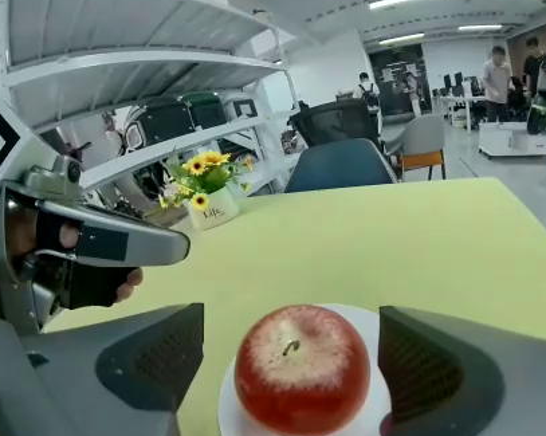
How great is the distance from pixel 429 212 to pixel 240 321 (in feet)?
1.027

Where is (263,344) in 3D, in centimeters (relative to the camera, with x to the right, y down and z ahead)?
(-0.6, 6.7, 9.8)

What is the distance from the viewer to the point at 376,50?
153.76 inches

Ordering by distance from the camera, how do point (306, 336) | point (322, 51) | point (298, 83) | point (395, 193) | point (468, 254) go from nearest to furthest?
point (306, 336), point (468, 254), point (395, 193), point (322, 51), point (298, 83)

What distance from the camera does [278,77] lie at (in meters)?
4.623

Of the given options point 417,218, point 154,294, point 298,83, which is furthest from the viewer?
point 298,83

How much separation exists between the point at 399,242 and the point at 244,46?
245.2 centimetres

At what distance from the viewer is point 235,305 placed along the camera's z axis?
0.783 ft

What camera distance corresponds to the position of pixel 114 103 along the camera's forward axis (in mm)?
998

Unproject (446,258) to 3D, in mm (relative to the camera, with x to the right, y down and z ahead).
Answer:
(200, 49, 188)

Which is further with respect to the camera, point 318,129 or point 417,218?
point 318,129

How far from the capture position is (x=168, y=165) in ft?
1.344

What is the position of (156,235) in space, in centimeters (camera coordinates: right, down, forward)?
(-8.3, 1.3, 13.4)

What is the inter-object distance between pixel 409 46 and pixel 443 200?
613.9 centimetres

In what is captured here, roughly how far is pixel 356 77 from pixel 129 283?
5.733 m

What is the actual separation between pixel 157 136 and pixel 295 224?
82.4 cm

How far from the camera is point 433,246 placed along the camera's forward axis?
21.0 centimetres

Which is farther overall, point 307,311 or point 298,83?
point 298,83

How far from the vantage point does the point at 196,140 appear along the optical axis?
2.982 ft

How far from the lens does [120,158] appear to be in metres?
0.643

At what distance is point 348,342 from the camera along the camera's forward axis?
9.1 cm

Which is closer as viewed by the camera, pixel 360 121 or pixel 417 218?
pixel 417 218

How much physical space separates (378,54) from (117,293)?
21.059ft
